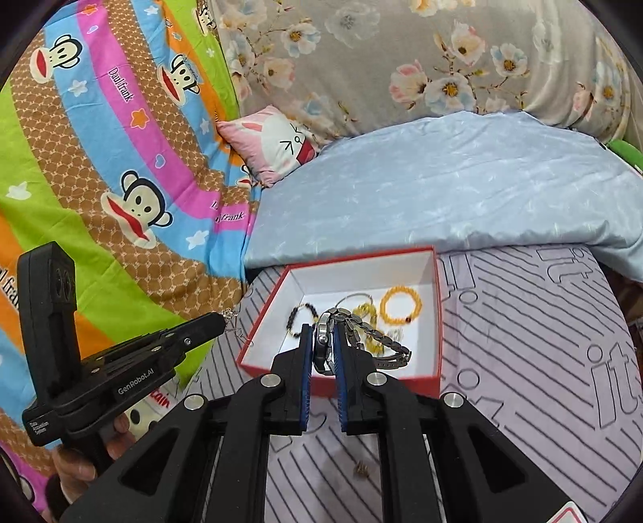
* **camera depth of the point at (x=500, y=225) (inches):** 12.6
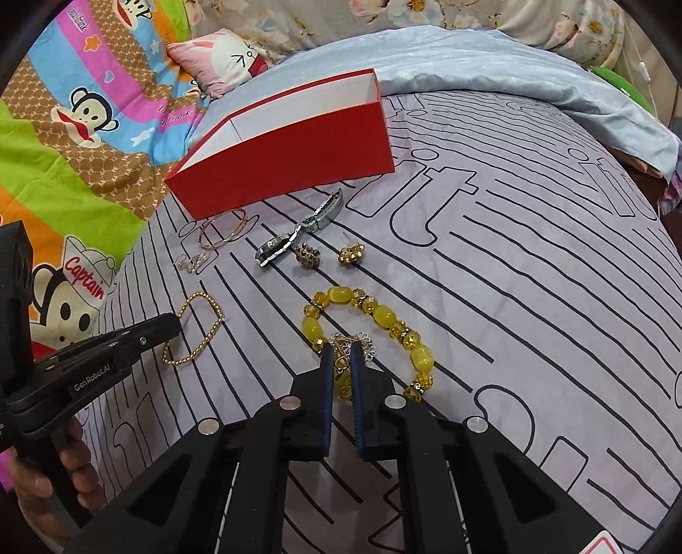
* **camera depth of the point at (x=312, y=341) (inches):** 5.8
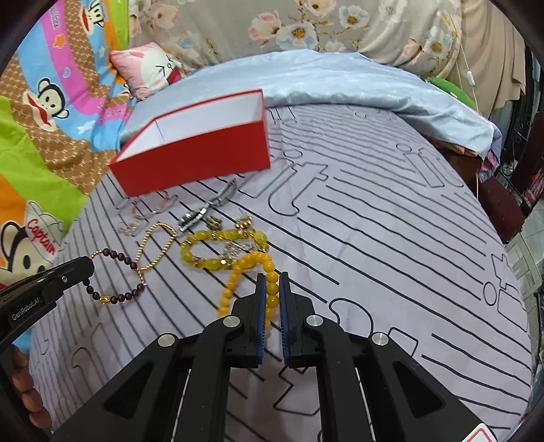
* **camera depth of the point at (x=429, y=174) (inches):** 8.7
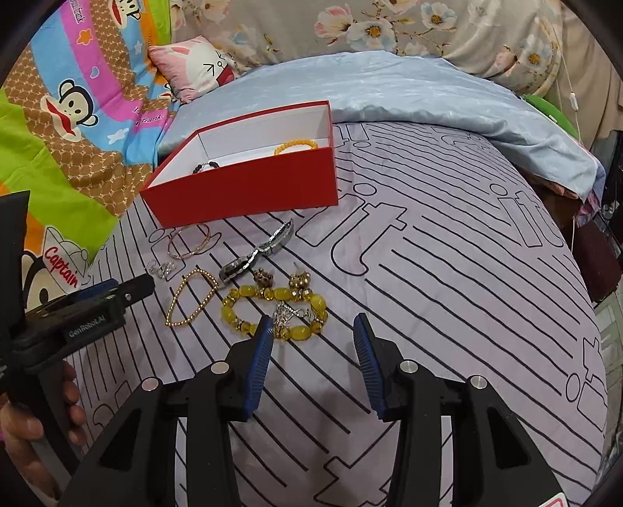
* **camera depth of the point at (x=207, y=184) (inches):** 8.7
